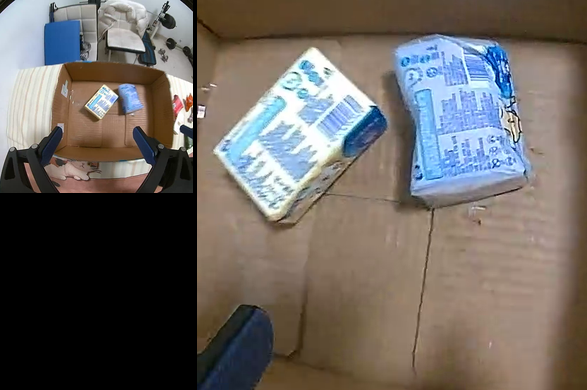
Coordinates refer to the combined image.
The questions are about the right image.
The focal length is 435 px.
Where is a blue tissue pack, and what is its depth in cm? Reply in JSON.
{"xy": [462, 122], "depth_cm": 23.5}
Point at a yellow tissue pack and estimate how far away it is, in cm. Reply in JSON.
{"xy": [300, 144], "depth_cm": 23.9}
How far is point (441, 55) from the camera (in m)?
0.25
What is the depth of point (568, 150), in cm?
26.4
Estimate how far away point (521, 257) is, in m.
0.26
